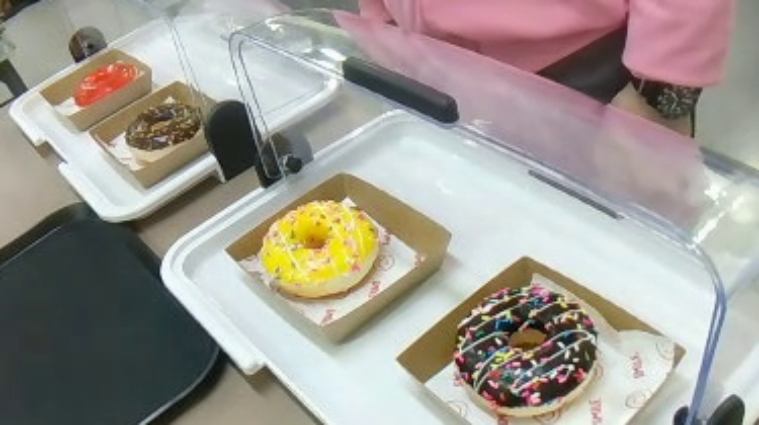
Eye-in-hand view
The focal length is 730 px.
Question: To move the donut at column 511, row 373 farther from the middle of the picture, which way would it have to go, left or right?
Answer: right

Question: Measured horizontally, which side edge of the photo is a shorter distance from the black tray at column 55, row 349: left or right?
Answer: left

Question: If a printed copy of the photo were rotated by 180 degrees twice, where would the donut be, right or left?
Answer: right

